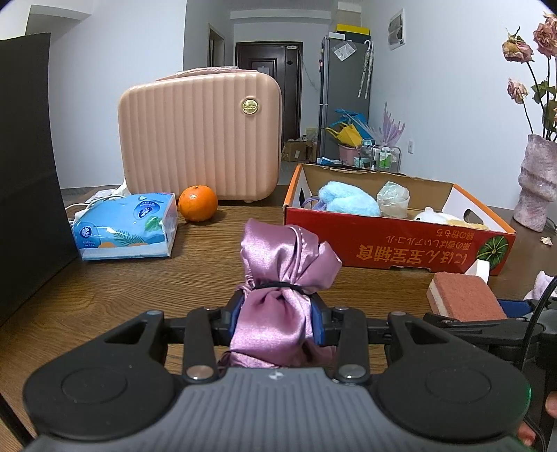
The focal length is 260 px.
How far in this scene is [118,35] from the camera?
182.9 centimetres

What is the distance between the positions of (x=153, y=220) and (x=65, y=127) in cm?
353.5

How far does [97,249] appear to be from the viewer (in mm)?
277

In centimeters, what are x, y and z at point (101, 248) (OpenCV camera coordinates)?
(-22.6, 2.0, 27.9)

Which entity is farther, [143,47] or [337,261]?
[143,47]

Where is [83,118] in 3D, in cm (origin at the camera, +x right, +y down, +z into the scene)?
(-235.8, -138.5, 227.6)

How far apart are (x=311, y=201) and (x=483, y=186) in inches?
39.52

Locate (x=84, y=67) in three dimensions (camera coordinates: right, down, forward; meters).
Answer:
(-2.286, -1.963, 1.964)

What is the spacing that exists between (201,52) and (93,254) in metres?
3.142

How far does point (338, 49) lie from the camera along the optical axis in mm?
2298

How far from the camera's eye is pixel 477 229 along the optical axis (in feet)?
0.818

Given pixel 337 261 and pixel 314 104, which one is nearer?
pixel 337 261

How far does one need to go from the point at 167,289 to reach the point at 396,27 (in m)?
2.452

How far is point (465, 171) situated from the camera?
102.3 cm

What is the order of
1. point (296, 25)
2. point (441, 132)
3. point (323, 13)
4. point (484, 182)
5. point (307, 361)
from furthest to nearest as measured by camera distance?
point (296, 25)
point (323, 13)
point (441, 132)
point (484, 182)
point (307, 361)

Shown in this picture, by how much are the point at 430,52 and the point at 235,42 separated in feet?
12.129

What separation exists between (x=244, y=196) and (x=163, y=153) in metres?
0.167

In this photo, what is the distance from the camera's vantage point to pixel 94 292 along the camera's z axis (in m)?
0.239

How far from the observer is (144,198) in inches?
12.67

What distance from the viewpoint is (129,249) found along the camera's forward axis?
0.286 metres

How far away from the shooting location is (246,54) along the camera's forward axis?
12.424 feet

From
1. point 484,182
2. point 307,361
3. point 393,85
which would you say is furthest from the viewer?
point 393,85
